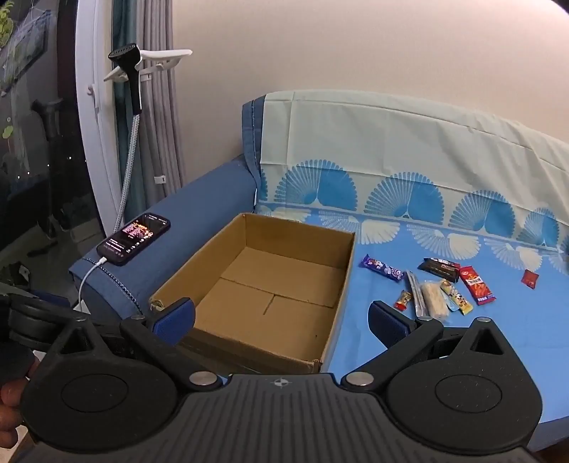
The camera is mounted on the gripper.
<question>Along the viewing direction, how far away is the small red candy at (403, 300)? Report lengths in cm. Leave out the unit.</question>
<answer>54.4</answer>
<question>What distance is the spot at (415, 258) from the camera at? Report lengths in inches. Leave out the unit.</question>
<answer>26.8</answer>
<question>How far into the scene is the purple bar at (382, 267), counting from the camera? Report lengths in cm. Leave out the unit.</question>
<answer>63.0</answer>
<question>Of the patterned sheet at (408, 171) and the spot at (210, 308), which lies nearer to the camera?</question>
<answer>spot at (210, 308)</answer>
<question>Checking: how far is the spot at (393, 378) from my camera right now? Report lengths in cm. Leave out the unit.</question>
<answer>5.5</answer>
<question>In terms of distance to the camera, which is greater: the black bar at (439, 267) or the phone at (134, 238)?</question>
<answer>black bar</answer>
